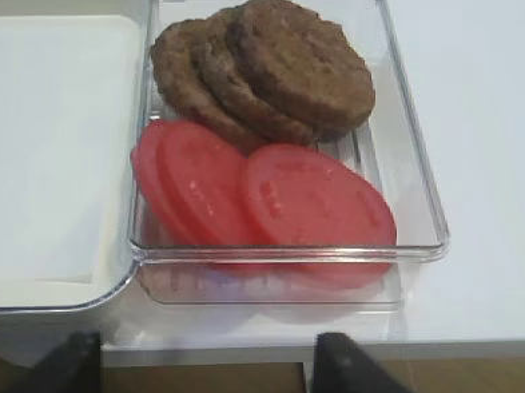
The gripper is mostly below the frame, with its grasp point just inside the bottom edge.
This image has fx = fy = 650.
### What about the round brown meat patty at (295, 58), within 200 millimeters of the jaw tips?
no

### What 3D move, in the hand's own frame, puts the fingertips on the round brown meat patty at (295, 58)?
47 millimeters right, 34 millimeters up and 248 millimeters forward

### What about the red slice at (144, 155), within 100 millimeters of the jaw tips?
no

